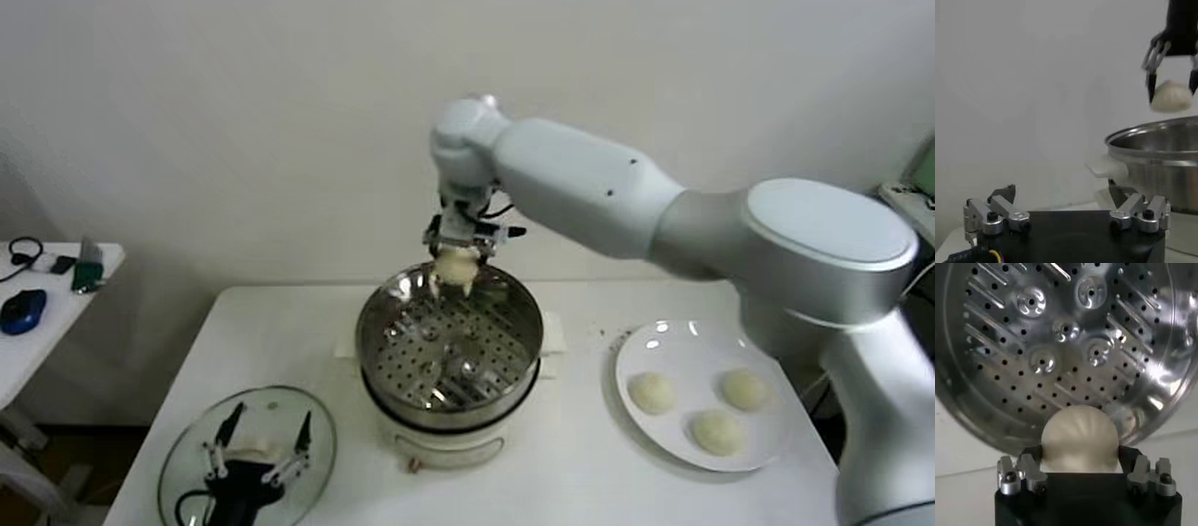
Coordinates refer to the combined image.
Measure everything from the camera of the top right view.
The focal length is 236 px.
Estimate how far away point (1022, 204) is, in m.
0.685
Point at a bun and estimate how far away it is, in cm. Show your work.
Pixel: (1172, 95)
Endpoints: (1172, 80), (1172, 112)
Span in the image = 112 - 80 = 32 px
Actual span: about 6.0 cm
Depth = focal length * actual span / span in the image = 236 * 6.0 / 32 = 44.2 cm
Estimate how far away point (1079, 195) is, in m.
0.691
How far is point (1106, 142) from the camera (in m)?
0.388
